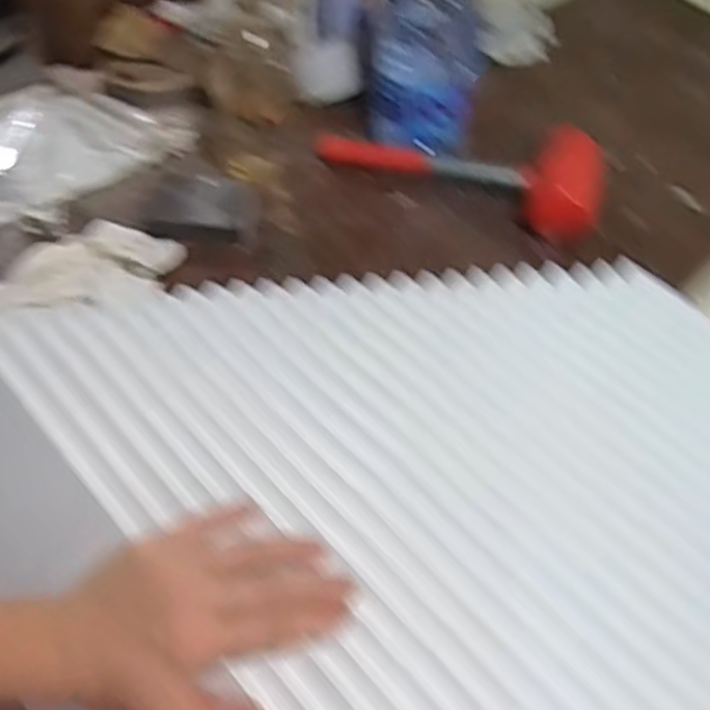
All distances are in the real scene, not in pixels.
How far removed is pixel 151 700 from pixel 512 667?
22.2 centimetres

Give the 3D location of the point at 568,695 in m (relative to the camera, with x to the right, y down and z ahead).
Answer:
(0.129, 0.206, 0.455)

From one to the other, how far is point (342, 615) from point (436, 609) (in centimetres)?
10.9

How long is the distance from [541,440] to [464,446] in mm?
54

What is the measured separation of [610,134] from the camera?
954 mm

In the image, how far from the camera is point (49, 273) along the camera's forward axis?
2.114 ft

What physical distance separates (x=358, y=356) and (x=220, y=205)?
29.7 centimetres

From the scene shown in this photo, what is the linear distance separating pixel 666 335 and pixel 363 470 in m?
0.242

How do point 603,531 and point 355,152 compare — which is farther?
point 355,152

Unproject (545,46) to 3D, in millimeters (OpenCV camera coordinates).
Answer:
(254, -411, 1001)

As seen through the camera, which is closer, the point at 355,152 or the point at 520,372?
the point at 520,372

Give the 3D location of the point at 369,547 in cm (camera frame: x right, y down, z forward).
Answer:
(1.0, 13.1, 51.2)

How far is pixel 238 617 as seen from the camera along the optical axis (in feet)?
1.298

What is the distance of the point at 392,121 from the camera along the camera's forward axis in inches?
32.08

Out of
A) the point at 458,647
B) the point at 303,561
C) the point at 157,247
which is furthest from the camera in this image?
the point at 157,247

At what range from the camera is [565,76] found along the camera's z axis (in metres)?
0.988

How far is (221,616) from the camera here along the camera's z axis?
15.50 inches

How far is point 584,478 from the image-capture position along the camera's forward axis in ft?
1.678

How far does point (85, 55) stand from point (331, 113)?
393 millimetres

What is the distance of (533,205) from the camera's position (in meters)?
0.768

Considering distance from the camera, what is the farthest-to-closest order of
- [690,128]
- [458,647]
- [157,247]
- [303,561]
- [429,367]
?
[690,128]
[157,247]
[429,367]
[458,647]
[303,561]

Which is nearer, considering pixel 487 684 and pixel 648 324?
pixel 487 684

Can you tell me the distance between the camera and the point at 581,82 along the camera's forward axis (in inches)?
38.83
